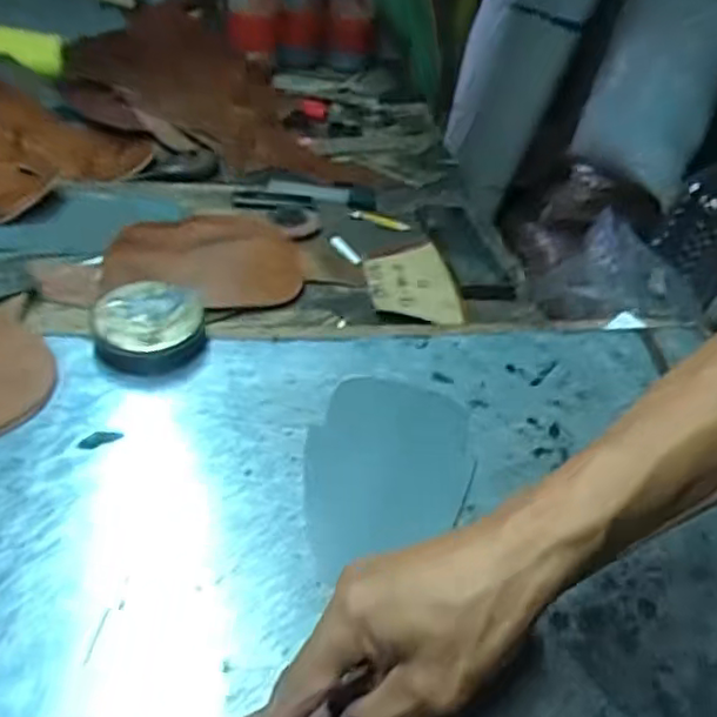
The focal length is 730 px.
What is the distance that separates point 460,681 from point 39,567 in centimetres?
23.3

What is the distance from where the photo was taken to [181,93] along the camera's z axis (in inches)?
34.37

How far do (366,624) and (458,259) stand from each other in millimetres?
438

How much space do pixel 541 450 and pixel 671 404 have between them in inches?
6.41

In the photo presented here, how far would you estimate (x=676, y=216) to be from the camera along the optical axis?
1755 mm

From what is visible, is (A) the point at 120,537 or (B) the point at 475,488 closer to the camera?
(A) the point at 120,537

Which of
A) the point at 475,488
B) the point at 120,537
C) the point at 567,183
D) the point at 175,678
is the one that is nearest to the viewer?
the point at 175,678

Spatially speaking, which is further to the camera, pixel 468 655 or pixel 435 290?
pixel 435 290

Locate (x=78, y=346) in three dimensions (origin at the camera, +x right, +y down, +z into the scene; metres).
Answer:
(-0.196, -0.009, 0.512)

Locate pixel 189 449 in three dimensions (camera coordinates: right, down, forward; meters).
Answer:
(-0.106, 0.057, 0.460)

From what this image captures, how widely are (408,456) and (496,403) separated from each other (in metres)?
0.08

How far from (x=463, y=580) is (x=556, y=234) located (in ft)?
5.96

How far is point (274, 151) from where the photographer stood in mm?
863

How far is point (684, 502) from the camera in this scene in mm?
321

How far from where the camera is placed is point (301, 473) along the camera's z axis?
453 mm

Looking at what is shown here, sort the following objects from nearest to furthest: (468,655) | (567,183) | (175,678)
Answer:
1. (468,655)
2. (175,678)
3. (567,183)

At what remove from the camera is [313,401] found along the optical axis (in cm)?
50.0

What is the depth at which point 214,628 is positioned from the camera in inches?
14.72

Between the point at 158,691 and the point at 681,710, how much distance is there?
25.6 centimetres

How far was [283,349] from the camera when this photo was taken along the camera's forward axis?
1.746ft

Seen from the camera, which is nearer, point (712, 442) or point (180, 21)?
point (712, 442)

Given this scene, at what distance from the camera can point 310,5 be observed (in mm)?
1036

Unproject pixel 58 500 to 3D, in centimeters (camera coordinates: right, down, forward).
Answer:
(-17.3, 8.2, 42.2)
